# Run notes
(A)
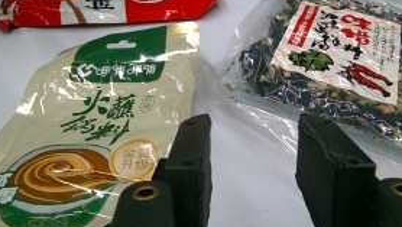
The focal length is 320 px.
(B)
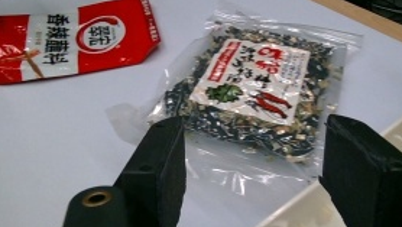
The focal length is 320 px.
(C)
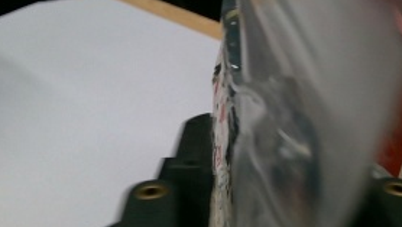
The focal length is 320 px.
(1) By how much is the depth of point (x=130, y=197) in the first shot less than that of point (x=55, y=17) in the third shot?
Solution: 0.524 metres
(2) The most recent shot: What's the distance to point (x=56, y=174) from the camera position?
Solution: 0.330 metres
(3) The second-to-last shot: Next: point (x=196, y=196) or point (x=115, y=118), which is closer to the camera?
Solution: point (x=196, y=196)
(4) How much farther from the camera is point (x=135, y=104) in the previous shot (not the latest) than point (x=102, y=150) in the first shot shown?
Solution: 0.143 metres
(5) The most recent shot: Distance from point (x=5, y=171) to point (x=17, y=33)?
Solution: 0.309 metres
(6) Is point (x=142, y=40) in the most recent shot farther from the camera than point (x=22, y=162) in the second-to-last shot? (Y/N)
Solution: Y
